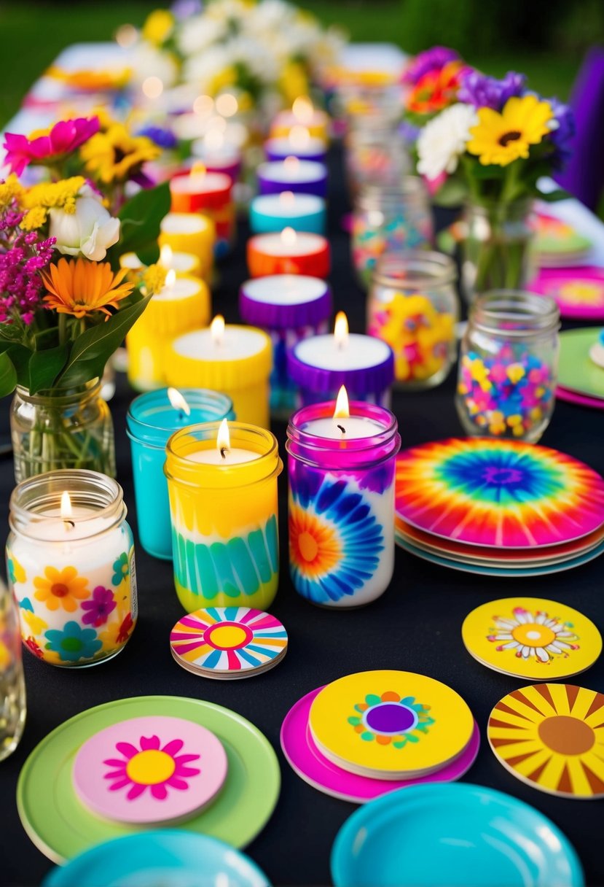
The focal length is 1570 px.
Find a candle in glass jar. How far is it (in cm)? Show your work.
Location: (341, 501)
Opposite edges: (339, 606), (343, 388)
Span in pixels = √((343 - 339)² + (606 - 388)²) = 218 px
True span ≈ 15.2 cm
Depth = focal length × true span / span in pixels = 1570 × 15.2 / 218 = 109.5 cm
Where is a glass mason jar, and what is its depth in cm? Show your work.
Location: (72, 567)
Opposite edges: (63, 472), (82, 665)
Span in pixels = √((82 - 63)² + (665 - 472)²) = 194 px
True span ≈ 12.7 cm
Depth = focal length × true span / span in pixels = 1570 × 12.7 / 194 = 102.8 cm
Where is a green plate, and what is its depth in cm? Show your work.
Location: (87, 829)
Opposite edges: (17, 792), (277, 764)
Span in pixels = √((277 - 17)² + (792 - 764)²) = 262 px
True span ≈ 15.7 cm
Depth = focal length × true span / span in pixels = 1570 × 15.7 / 262 = 94.1 cm
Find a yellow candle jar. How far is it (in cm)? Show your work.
Location: (224, 514)
Opposite edges: (217, 422), (228, 605)
Span in pixels = √((228 - 217)² + (605 - 422)²) = 183 px
True span ≈ 12.5 cm
Depth = focal length × true span / span in pixels = 1570 × 12.5 / 183 = 107.2 cm
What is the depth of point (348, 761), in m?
0.95
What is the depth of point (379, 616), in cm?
110.7
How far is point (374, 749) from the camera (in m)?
0.96
